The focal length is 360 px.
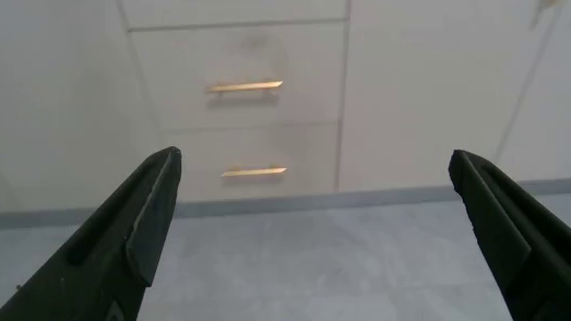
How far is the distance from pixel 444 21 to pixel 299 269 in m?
0.629

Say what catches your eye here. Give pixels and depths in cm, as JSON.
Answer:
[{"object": "drawers", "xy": [245, 86], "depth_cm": 72.5}]

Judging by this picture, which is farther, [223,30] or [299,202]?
[299,202]

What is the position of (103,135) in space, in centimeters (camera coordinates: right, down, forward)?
(-40.3, -5.3, 79.3)

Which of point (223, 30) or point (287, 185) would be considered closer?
point (223, 30)

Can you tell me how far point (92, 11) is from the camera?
2.056ft

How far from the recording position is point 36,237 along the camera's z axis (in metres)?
1.015

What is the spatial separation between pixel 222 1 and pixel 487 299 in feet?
2.787

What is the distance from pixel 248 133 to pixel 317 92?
0.180 m

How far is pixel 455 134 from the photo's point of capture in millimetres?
874

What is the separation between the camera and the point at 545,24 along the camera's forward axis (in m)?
0.710

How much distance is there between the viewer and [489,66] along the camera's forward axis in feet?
2.490

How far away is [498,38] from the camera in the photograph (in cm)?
71.9

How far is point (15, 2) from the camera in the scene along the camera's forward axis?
61.2 cm

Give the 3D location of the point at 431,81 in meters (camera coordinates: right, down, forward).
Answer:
(0.316, -0.170, 0.767)

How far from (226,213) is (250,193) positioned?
0.433 feet

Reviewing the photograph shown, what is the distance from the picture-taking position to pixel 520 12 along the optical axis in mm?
685

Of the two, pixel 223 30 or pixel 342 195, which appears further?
pixel 342 195
